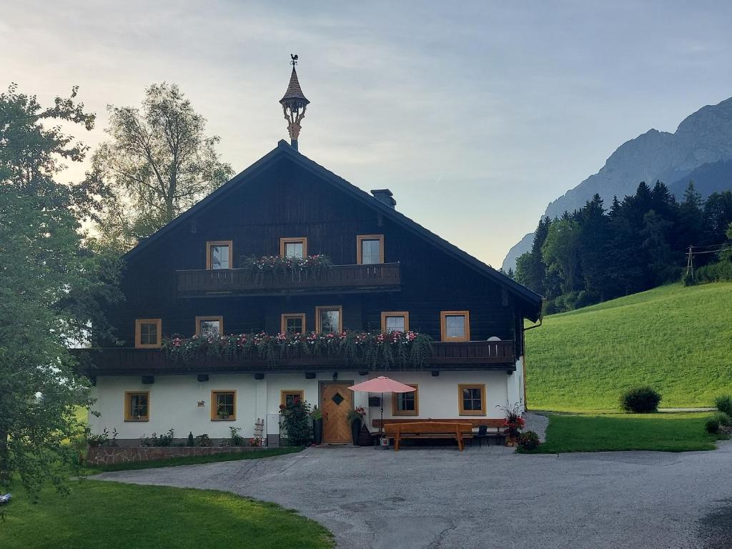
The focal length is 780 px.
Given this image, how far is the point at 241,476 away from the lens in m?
22.7

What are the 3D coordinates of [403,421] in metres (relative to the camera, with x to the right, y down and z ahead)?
(1.38, 5.41, 28.62)

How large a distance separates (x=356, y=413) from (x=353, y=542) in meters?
13.4

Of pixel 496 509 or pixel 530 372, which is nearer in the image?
pixel 496 509

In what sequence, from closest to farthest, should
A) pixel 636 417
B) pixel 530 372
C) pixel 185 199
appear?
pixel 636 417 < pixel 185 199 < pixel 530 372

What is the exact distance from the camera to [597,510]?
1583 cm

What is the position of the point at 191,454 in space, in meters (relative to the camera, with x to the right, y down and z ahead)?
(-6.13, 6.30, 27.23)

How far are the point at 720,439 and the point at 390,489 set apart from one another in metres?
13.1

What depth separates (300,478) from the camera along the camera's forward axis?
2170cm

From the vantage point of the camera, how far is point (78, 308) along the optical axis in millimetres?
29391

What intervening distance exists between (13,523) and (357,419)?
1250cm

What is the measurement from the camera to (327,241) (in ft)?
101

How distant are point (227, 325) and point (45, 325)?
14643mm

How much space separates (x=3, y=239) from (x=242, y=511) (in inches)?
314

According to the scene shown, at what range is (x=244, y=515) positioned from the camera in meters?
17.1

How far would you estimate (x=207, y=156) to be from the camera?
43906mm

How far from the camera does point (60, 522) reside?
706 inches

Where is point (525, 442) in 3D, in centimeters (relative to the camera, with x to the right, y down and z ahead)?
(506, 531, 2461)

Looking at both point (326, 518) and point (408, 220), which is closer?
point (326, 518)

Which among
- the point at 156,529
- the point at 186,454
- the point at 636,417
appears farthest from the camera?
the point at 636,417

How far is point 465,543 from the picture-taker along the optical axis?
14.0 m

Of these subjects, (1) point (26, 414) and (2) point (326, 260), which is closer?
(1) point (26, 414)

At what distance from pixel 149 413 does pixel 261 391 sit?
447 cm
